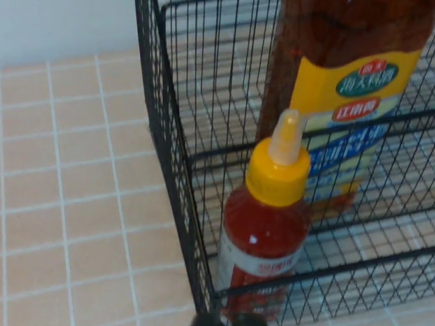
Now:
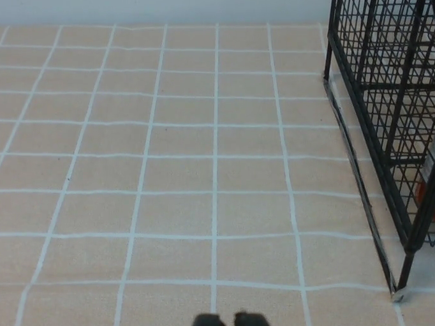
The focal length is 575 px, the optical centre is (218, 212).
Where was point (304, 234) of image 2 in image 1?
[144, 315]
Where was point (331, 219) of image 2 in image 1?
[164, 294]
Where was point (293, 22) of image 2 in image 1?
[121, 47]
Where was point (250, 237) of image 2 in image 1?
out of view
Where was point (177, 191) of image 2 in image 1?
[37, 290]
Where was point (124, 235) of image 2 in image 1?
out of view
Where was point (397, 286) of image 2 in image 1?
out of view
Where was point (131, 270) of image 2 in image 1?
out of view
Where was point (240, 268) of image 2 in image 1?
out of view
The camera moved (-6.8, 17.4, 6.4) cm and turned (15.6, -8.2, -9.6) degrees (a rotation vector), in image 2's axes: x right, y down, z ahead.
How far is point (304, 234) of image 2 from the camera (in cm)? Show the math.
In image 1: (144, 315)
Lens distortion: small
Without the rotation = (144, 315) rotated by (-15.6, 8.2, 9.6) degrees = (193, 478)
Disparity in y = 478 - 234 = 244 px
Pixels from centre = 478 - 212 = 266 px
Depth = (focal length · move down - pixels from centre · move ahead) / disparity = (575 · 17.4 - 266 · 6.4) / 244 = (10005 - 1702.4) / 244 = 8302.6 / 244 = 34.0 cm
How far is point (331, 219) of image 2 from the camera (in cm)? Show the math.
In image 1: (164, 294)
Lens distortion: small
Without the rotation = (164, 294) rotated by (-15.6, 8.2, 9.6) degrees = (218, 459)
Disparity in y = 459 - 219 = 240 px
Pixels from centre = 459 - 212 = 247 px
Depth = (focal length · move down - pixels from centre · move ahead) / disparity = (575 · 17.4 - 247 · 6.4) / 240 = (10005 - 1580.8) / 240 = 8424.2 / 240 = 35.1 cm
